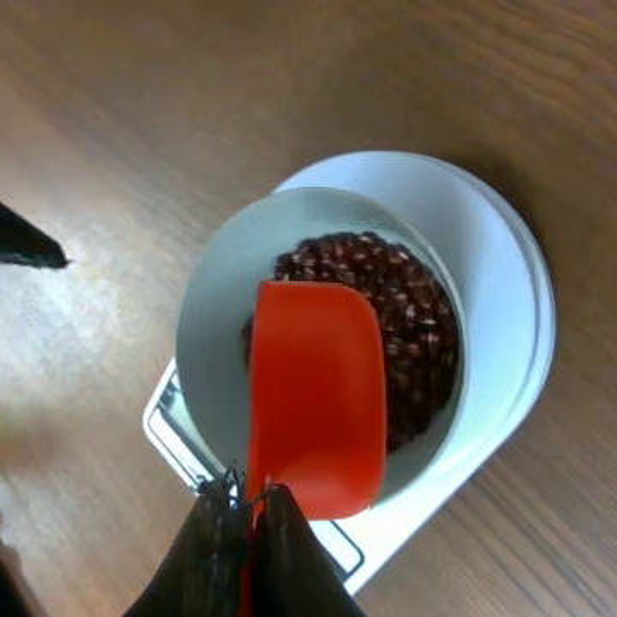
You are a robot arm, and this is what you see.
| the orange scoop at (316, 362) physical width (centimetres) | 3 |
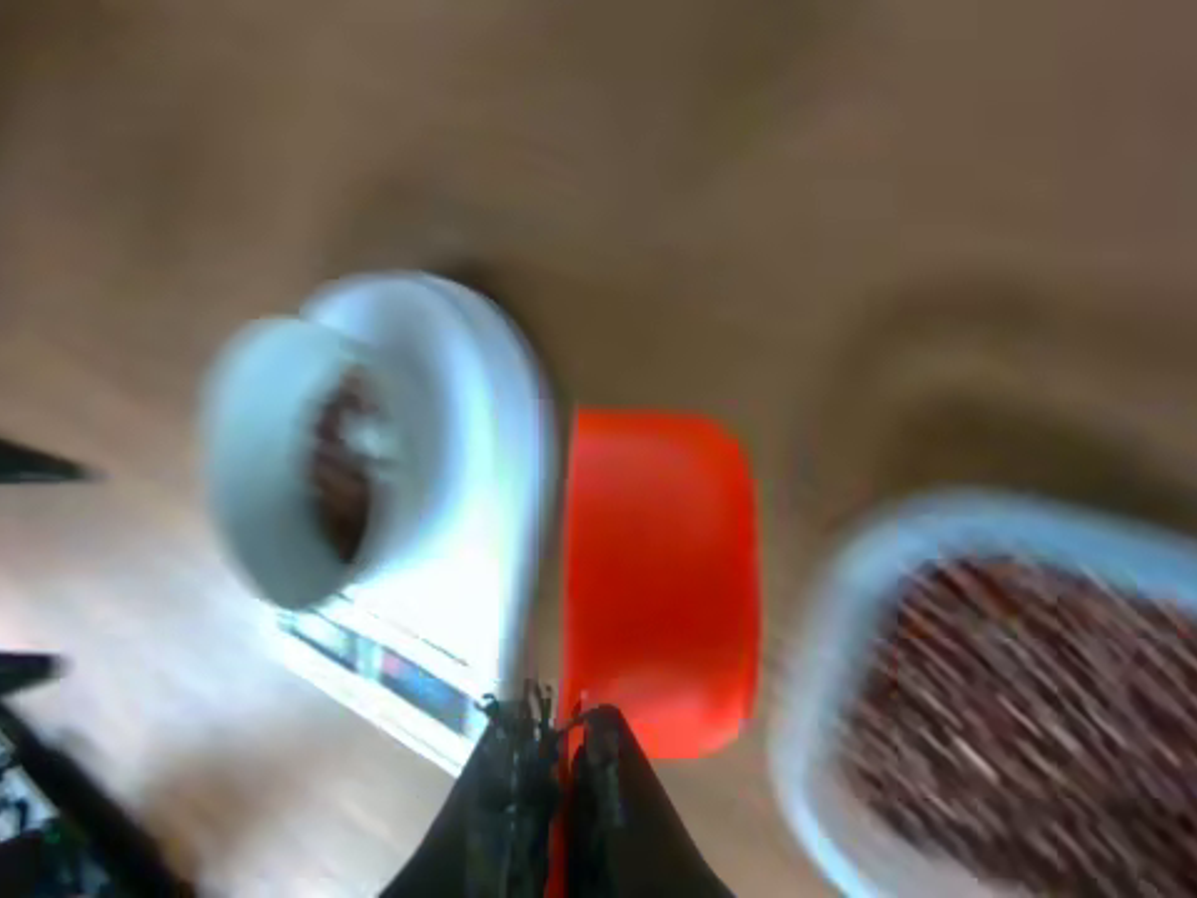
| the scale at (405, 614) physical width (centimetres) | 15 |
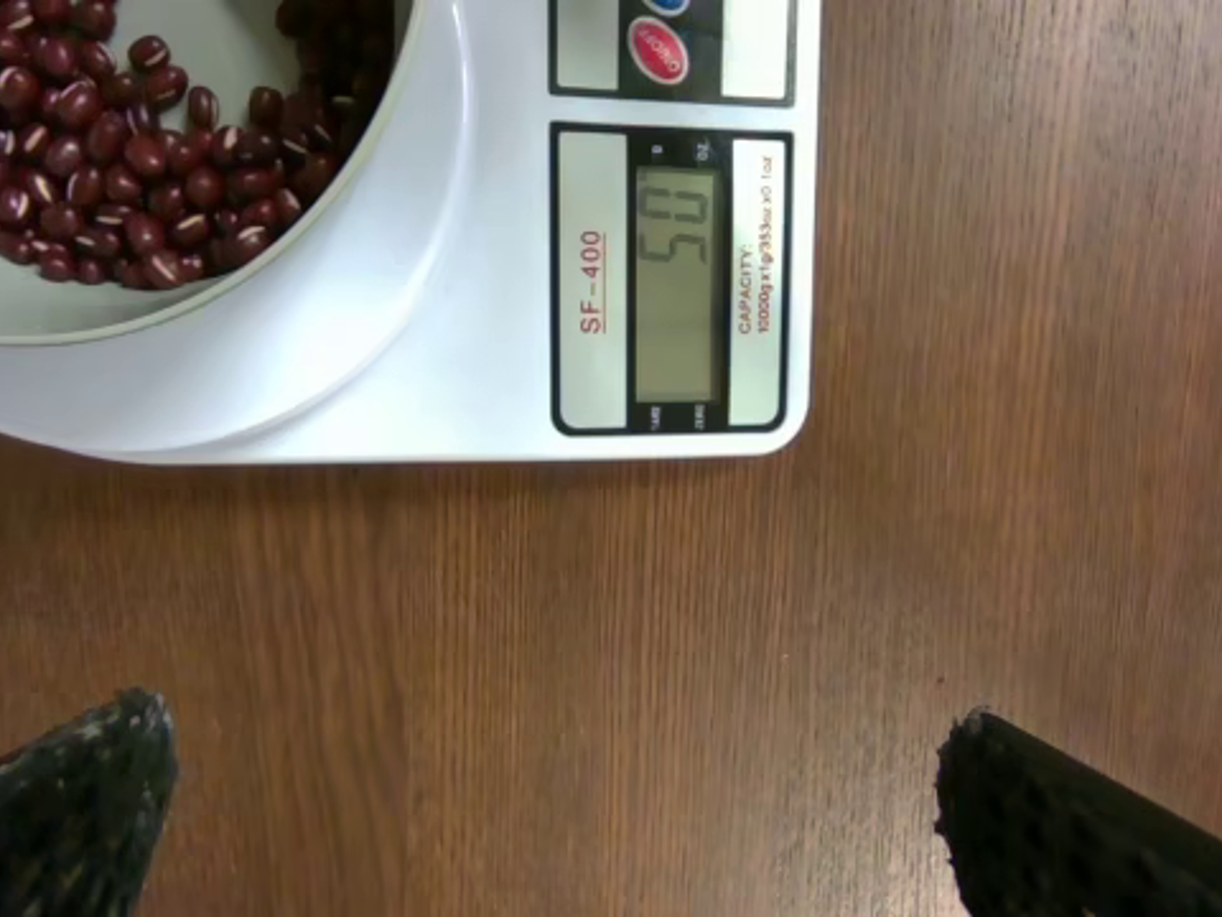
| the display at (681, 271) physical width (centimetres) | 2 |
